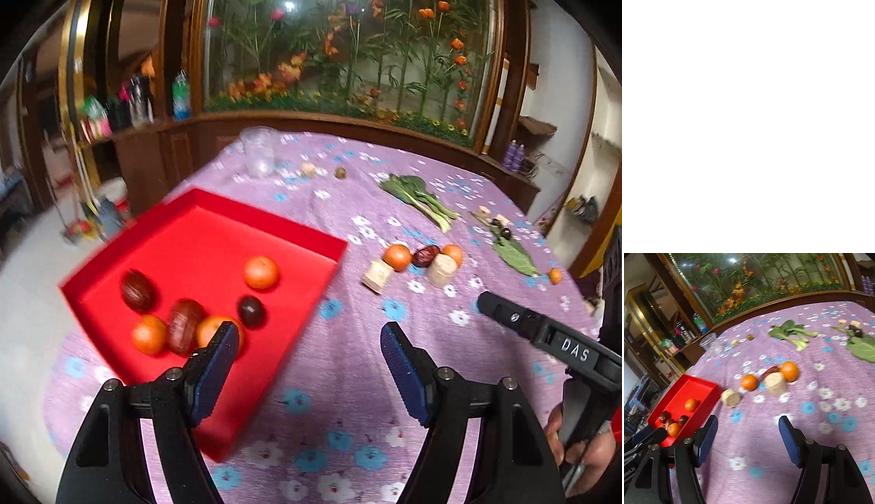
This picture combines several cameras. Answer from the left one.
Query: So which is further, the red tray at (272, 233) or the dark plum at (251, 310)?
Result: The red tray.
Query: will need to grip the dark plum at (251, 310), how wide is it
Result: 23 mm.
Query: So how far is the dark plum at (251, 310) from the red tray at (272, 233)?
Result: 126 mm.
